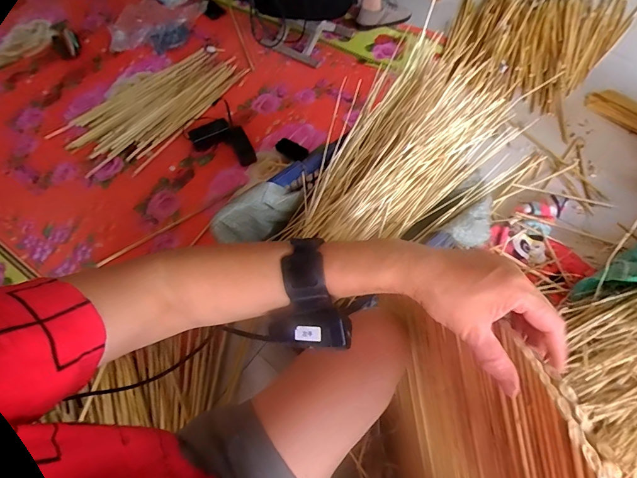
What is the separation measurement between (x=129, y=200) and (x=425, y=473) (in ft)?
3.471

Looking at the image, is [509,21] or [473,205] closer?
[473,205]

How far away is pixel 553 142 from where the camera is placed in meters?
1.146

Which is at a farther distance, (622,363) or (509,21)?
(509,21)

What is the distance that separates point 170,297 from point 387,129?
0.620 m

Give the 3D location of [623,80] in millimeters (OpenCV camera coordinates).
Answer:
(1084, -565, 1274)

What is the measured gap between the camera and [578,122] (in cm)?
119.0

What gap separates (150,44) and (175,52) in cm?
10.5

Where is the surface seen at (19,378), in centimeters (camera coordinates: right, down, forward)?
(-17.4, 8.1, 20.8)

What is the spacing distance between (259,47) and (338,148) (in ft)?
2.767

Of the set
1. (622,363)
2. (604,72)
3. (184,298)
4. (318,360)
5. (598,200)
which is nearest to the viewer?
(184,298)

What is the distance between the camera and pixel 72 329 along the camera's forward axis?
0.237m

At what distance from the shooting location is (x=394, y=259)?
294mm

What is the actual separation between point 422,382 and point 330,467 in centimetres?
16.6

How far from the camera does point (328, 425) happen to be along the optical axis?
1.460ft

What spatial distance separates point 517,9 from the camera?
4.757 ft

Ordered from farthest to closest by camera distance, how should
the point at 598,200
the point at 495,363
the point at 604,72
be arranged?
the point at 604,72 → the point at 598,200 → the point at 495,363

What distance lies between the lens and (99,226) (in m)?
1.114

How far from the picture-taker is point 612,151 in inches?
44.05

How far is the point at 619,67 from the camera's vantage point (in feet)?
4.264

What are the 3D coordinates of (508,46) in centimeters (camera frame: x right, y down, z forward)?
(71.7, -72.4, 134.8)

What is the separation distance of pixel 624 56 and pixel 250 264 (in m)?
1.705

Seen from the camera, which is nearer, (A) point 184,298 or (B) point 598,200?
(A) point 184,298
